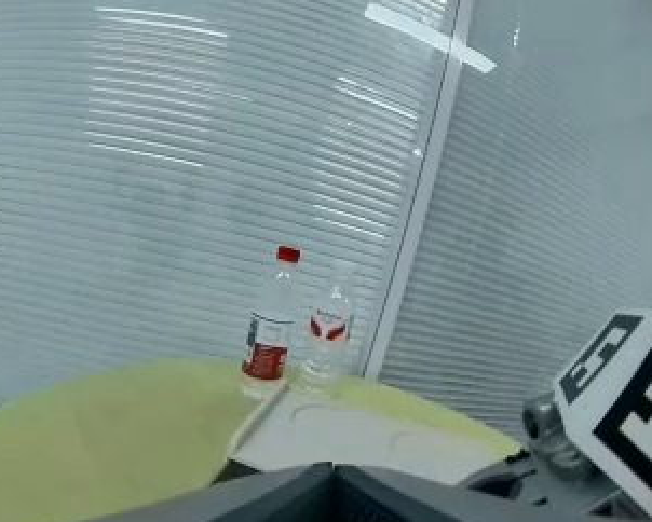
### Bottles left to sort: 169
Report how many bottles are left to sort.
169 bottles

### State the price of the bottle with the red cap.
Can't tell from the photo

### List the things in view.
Two clear plastic bottles, a flat white object, a yellow-green table, window blinds behind glass, and parts of a gripper with a black-and-white marker.

### What's the camera's distance to the spot at x=363, y=432 in inches? Round it.
12

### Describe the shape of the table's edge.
Curved and rounded

### Are the camera and pixel x=87, y=348 more than 10 inches apart? Write 1 for yes and 0 for no.
1

